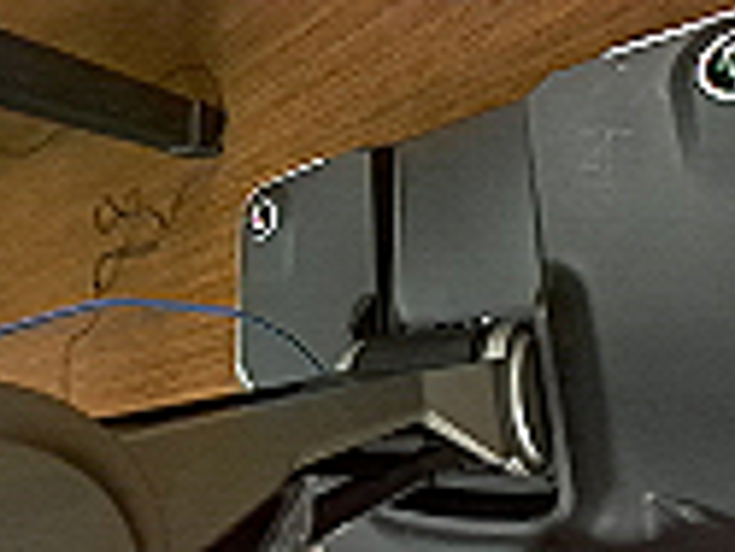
How far off is point [214, 419] from whoever took this picture? Tell me briefly.
About 212 mm.
As seen in the photo, which lies farther from the camera: point [267, 502] or point [349, 408]? Tell me briefly.
Looks like point [349, 408].
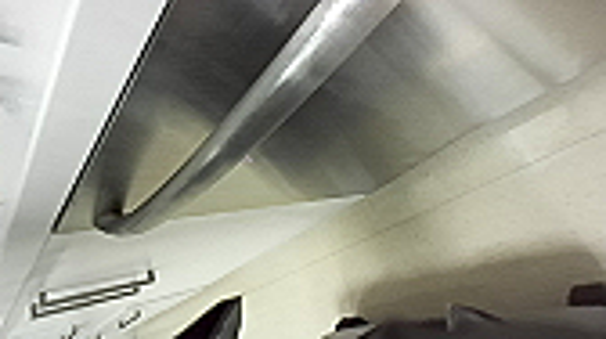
How far off is point [452, 171] from whoever took this picture? Tell me briefly.
About 842 mm.
As seen in the photo, which lies farther from the camera: point [110, 207] or point [171, 196]? Tell me briefly.
Looks like point [110, 207].
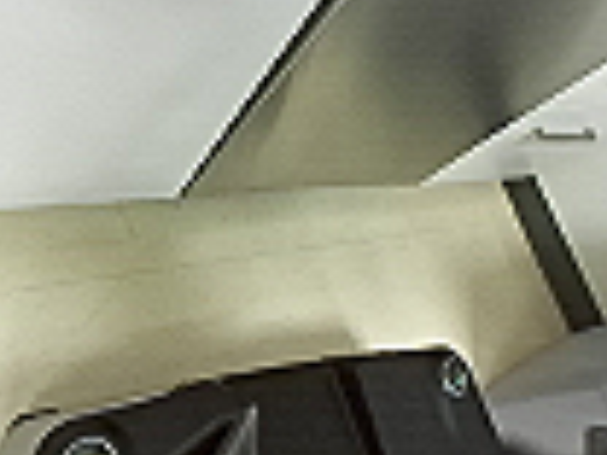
How far off is point [551, 312] from whoever took this picture? Tell me briefly.
About 1477 mm.
As seen in the photo, which lies farther from the camera: point [545, 207] or point [160, 271]? Tell me briefly.
Looks like point [545, 207].
